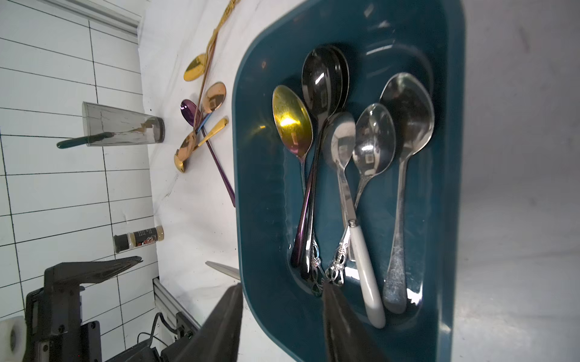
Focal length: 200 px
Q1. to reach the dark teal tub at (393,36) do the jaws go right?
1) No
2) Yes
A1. 2

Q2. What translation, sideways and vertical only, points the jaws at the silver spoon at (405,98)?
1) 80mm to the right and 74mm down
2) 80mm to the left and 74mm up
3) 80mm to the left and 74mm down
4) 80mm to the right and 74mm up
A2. 4

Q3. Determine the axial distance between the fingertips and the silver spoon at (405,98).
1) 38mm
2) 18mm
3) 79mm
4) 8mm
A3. 3

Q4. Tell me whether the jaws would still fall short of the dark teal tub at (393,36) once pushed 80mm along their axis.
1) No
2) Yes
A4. 2

